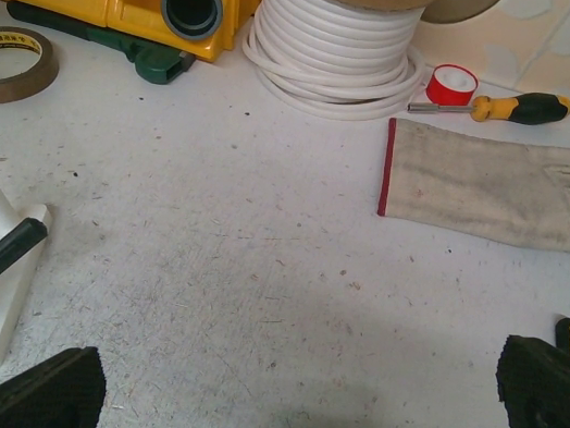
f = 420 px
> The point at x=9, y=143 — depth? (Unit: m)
0.366 meters
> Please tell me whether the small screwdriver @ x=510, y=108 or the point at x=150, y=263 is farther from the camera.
the small screwdriver @ x=510, y=108
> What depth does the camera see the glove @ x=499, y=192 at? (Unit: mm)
368 millimeters
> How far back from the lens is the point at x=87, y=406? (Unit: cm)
8.9 centimeters
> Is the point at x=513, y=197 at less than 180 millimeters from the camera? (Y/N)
N
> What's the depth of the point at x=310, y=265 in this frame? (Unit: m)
0.328 meters
